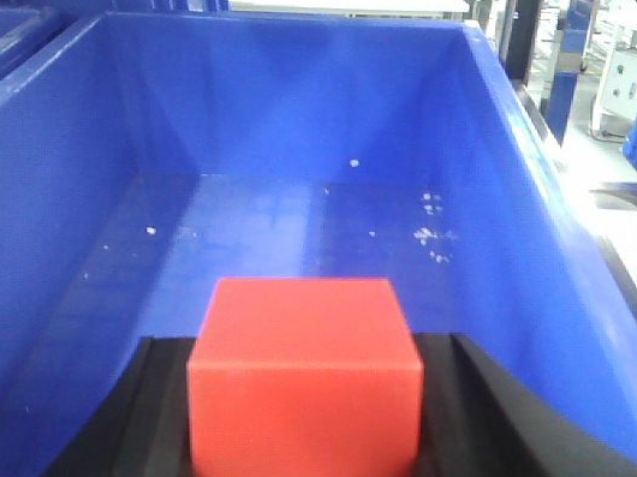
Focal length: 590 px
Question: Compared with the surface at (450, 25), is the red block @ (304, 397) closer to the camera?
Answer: yes

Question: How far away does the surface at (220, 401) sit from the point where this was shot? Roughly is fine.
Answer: 8 centimetres

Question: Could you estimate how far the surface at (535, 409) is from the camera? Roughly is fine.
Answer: 8 centimetres

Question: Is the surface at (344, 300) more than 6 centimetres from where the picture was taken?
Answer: yes

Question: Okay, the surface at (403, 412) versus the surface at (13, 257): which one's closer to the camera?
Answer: the surface at (403, 412)

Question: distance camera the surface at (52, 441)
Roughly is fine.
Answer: 37 centimetres

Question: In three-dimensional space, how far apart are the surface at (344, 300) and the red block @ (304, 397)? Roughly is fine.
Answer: 2 centimetres

